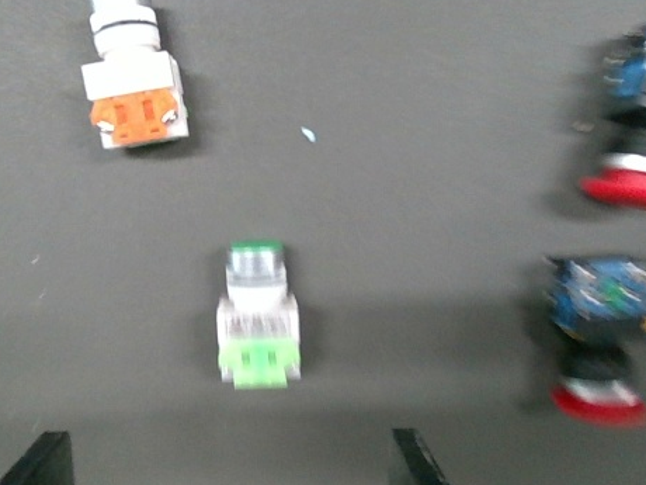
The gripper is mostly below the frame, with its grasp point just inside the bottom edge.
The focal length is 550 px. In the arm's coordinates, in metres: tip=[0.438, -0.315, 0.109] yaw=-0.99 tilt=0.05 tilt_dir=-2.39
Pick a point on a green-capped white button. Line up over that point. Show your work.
Green-capped white button: at (260, 318)
Where the gripper would land: (242, 375)
Error right in the picture ≈ 0.008 m
Error up in the picture ≈ 0.026 m
Picture right, in the arm's axes = (cos(yaw), sin(yaw)) = (cos(-0.99), sin(-0.99)) = (0.549, -0.836)
Picture up, in the arm's axes = (-sin(yaw), cos(yaw)) = (0.836, 0.549)
Move = error right × picture right + error up × picture up = 0.008 × (0.549, -0.836) + 0.026 × (0.836, 0.549) = (0.026, 0.008) m
Goal = tip + move = (0.438, -0.315) + (0.026, 0.008) = (0.464, -0.307) m
Distance to move = √(0.026² + 0.008²) = 0.027 m
Lined up to begin with (within 0.02 m)? 0.027 ≥ 0.02, so no
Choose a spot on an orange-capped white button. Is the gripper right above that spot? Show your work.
Orange-capped white button: at (135, 85)
Where the gripper would land: (242, 375)
Error right in the picture ≈ -0.041 m
Error up in the picture ≈ 0.126 m
Picture right, in the arm's axes = (cos(yaw), sin(yaw)) = (cos(-0.99), sin(-0.99)) = (0.549, -0.836)
Picture up, in the arm's axes = (-sin(yaw), cos(yaw)) = (0.836, 0.549)
Move = error right × picture right + error up × picture up = -0.041 × (0.549, -0.836) + 0.126 × (0.836, 0.549) = (0.083, 0.103) m
Goal = tip + move = (0.438, -0.315) + (0.083, 0.103) = (0.521, -0.212) m
Distance to move = √(0.083² + 0.103²) = 0.132 m
Lined up (within 0.02 m)? 0.132 ≥ 0.02, so no
